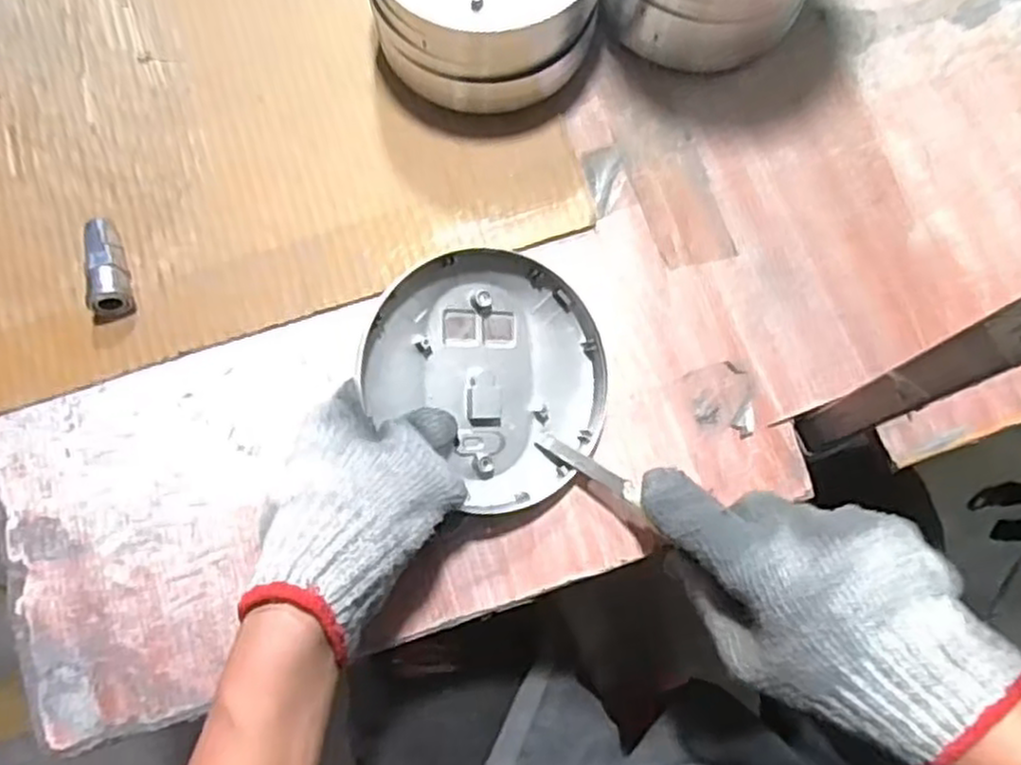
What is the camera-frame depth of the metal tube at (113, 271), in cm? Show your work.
Edges: (95, 217), (114, 321)
True span parallel to the image plane ≈ 6.3 cm
Apparent span = √((114 − 95)² + (321 − 217)²) = 106 px
Focal length ≈ 750 px
Depth = focal length × true span ÷ apparent span = 750 × 6.3 ÷ 106 = 44.6 cm
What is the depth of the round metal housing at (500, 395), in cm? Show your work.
Edges: (481, 249), (481, 515)
True span parallel to the image plane ≈ 14.4 cm
Apparent span = 515 − 249 = 266 px
Depth = focal length × true span ÷ apparent span = 750 × 14.4 ÷ 266 = 40.6 cm
